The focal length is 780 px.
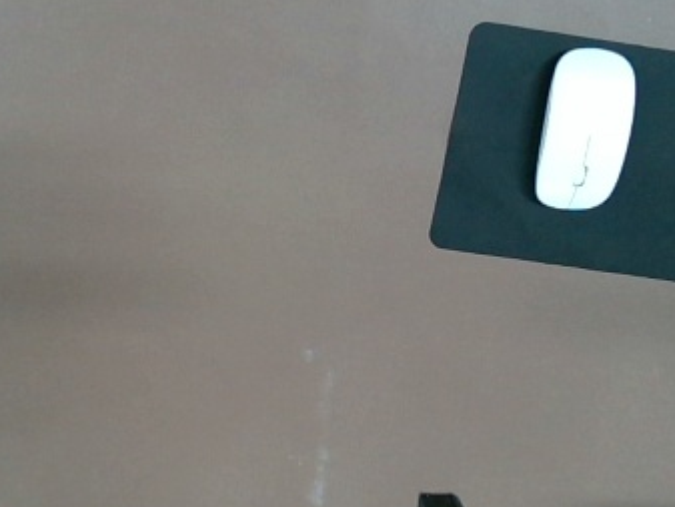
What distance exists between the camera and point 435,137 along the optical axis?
56.3 centimetres

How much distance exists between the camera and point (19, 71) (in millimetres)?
515

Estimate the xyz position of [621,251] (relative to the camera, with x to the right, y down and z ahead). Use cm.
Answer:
(20.8, -0.2, 60.4)

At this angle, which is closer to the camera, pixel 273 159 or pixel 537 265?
pixel 273 159

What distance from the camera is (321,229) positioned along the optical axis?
1.879ft

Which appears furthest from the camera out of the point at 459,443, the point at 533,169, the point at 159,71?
the point at 459,443

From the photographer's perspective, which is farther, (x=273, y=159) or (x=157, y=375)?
(x=157, y=375)

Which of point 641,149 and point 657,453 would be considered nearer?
point 641,149

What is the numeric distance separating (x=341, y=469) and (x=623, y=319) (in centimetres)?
24.6

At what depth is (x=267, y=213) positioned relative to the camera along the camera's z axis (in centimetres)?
56.4

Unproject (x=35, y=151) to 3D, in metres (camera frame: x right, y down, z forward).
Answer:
(-0.217, -0.073, 0.531)

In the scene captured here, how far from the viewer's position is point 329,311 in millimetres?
591

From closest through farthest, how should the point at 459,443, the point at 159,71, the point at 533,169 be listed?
the point at 159,71 < the point at 533,169 < the point at 459,443

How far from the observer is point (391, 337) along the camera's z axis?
0.603 metres

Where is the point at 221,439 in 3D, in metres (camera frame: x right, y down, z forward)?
(-0.093, 0.146, 0.612)

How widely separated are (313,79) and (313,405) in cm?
25.0

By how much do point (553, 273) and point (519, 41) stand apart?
17.4 cm

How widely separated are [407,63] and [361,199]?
10.1 centimetres

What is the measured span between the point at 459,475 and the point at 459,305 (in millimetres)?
144

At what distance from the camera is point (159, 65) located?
52.5cm

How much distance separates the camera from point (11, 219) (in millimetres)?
543

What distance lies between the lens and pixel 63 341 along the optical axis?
1.884 feet

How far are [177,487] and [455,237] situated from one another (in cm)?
29.5
